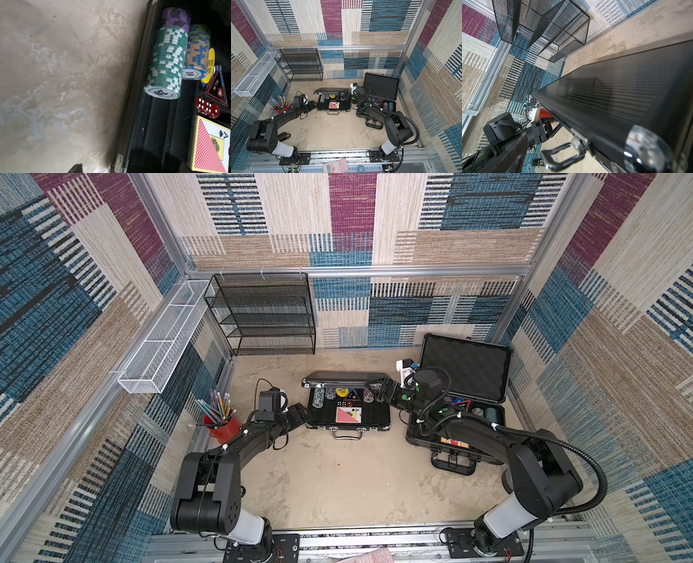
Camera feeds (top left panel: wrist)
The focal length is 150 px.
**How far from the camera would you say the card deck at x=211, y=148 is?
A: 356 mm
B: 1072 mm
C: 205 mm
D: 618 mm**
C

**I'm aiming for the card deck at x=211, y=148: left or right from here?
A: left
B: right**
B

